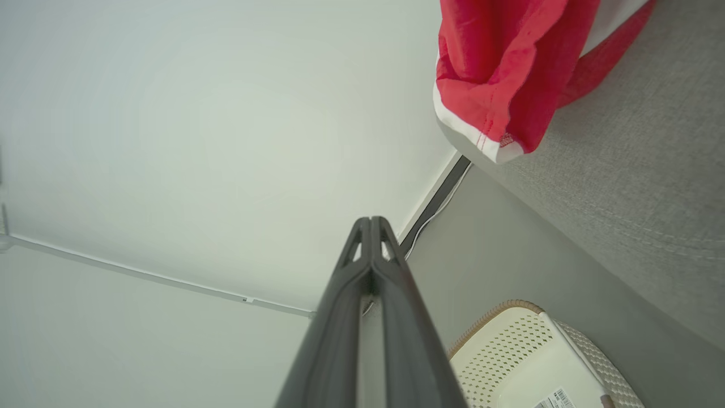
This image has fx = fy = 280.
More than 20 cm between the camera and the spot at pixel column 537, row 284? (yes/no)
Yes.
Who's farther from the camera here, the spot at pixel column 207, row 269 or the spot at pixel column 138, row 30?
The spot at pixel column 207, row 269 lies farther out.
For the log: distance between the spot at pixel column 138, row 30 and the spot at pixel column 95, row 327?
About 75.9 cm, straight-line.
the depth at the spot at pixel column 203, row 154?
About 75.8 cm from the camera.
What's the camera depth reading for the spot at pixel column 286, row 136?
Roughly 76.4 cm from the viewpoint.
